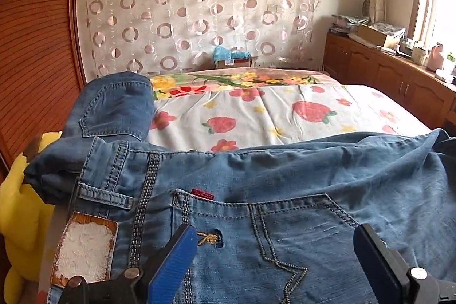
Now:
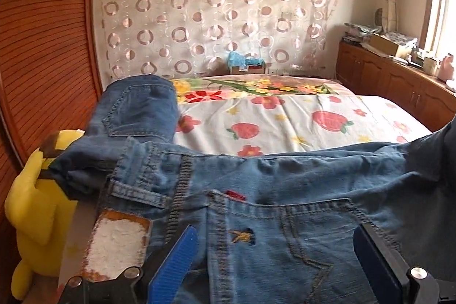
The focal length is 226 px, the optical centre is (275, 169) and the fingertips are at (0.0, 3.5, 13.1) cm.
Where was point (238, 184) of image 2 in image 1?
[205, 181]
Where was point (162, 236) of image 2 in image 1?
[128, 239]
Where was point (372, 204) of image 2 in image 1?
[353, 200]
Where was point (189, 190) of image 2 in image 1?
[155, 190]
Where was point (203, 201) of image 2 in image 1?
[168, 202]
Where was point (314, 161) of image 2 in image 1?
[289, 154]
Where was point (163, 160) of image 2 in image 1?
[130, 159]
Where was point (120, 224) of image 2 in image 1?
[88, 228]
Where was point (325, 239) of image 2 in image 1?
[299, 239]
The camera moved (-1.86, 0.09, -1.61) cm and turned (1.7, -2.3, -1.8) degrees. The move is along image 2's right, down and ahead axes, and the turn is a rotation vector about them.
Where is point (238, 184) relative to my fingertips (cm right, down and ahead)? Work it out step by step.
Same point in image 1: (205, 181)
Lens distortion: too large to triangulate
Depth by eye ≈ 20.6 cm
Right of the camera = (x − centre x) × depth ÷ focal length = (238 − 275) × 20.6 ÷ 226 = -3.4 cm
Down from the camera = (y − centre y) × depth ÷ focal length = (184 − 169) × 20.6 ÷ 226 = 1.4 cm
From the fingertips = (right, down, depth) − fingertips = (-3.4, 1.4, 20.6) − (0.0, 3.5, 13.1) = (-3.4, -2.1, 7.5) cm
Between the fingers? no
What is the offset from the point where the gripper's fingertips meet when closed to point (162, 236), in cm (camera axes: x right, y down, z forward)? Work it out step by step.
Same point in image 1: (128, 239)
Lens distortion: too large to triangulate
Depth by eye ≈ 15.5 cm
Right of the camera ≈ -8.8 cm
Down from the camera ≈ 5.2 cm
From the fingertips = (right, down, depth) − fingertips = (-8.8, 5.2, 15.5) − (0.0, 3.5, 13.1) = (-8.8, 1.7, 2.4) cm
Between the fingers? no
